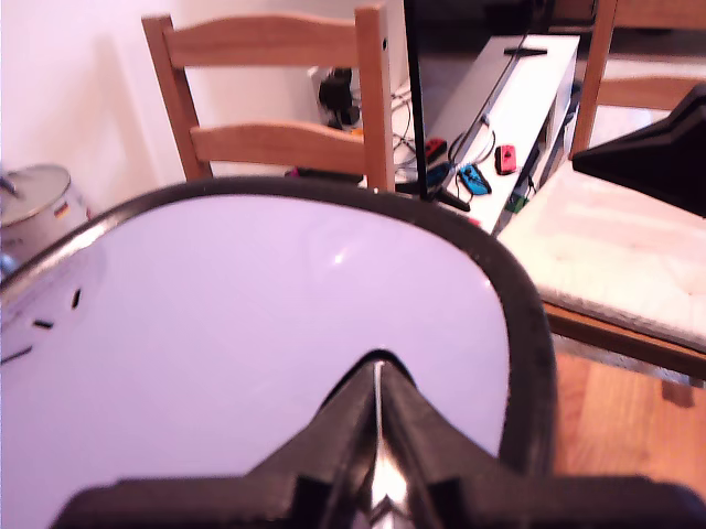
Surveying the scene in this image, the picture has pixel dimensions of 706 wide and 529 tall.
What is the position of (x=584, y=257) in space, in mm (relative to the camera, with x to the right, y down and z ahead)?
(338, -7, 747)

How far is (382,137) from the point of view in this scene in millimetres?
540

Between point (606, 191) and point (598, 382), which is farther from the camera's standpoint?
point (606, 191)

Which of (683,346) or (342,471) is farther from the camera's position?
(683,346)

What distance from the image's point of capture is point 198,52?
561mm

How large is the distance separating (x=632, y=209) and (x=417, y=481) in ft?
2.84

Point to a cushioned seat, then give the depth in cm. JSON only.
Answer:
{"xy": [618, 255], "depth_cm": 74.2}

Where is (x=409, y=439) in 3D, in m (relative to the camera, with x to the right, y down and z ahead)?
(0.010, 0.032, 0.091)

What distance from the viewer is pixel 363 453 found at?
0.331 feet

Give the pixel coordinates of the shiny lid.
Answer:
(33,191)

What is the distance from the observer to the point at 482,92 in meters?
1.20

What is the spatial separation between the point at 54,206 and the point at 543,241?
65.9cm

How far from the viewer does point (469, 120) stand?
1.10 metres

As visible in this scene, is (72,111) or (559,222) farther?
(559,222)

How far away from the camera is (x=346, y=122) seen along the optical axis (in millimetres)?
1018

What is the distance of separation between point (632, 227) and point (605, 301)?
0.580ft

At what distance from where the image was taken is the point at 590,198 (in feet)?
2.79

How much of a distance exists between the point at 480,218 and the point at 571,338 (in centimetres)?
27.3

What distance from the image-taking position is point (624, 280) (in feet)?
2.30
